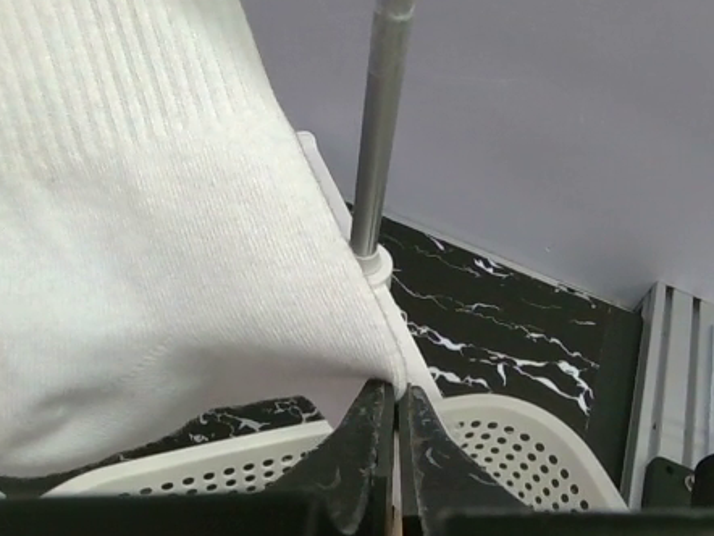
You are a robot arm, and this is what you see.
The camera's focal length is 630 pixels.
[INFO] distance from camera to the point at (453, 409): 40 cm.
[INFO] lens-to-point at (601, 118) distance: 55 cm.
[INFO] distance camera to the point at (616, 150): 56 cm.
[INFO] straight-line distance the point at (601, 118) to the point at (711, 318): 24 cm.
